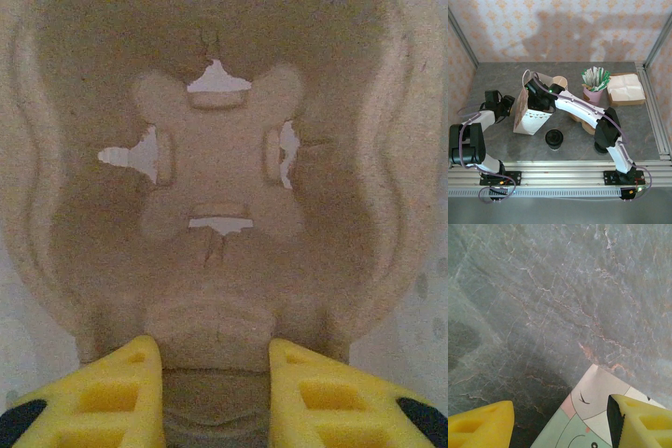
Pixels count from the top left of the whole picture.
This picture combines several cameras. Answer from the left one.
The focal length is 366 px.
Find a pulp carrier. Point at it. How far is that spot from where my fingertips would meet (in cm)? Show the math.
Where the fingertips would meet: pixel (219, 358), depth ≈ 9.3 cm
Pulp carrier: pixel (215, 191), depth ≈ 12.4 cm
Forward = object depth - fingertip depth = 12.4 - 9.3 = 3.1 cm
Right of the fingertips ≈ -0.2 cm
Down from the fingertips ≈ -4.5 cm
Distance = sqrt(forward^2 + right^2 + down^2) = sqrt(3.1^2 + (-0.2)^2 + (-4.5)^2) = 5.5 cm
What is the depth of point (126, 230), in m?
0.114
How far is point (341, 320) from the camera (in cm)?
8.7
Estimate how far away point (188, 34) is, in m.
0.099
